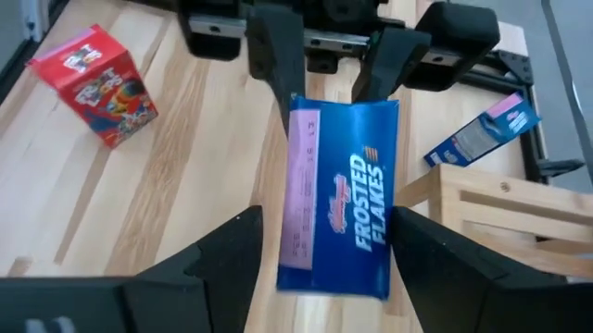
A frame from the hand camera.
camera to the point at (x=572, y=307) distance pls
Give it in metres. 0.042 metres or so.
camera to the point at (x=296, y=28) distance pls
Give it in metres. 0.157 metres or so.
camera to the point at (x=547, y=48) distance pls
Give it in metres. 1.829 metres or so.
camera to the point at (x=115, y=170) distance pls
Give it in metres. 0.369 metres or so.
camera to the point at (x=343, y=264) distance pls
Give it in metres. 0.098 metres or so.
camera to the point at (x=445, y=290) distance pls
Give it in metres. 0.072 metres or so.
